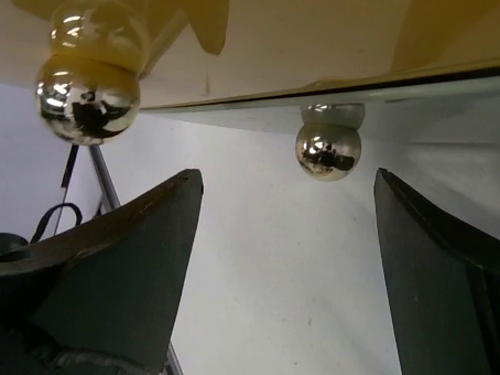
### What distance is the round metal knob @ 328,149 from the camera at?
Roughly 14.5 cm.

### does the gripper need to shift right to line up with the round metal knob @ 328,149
Yes.

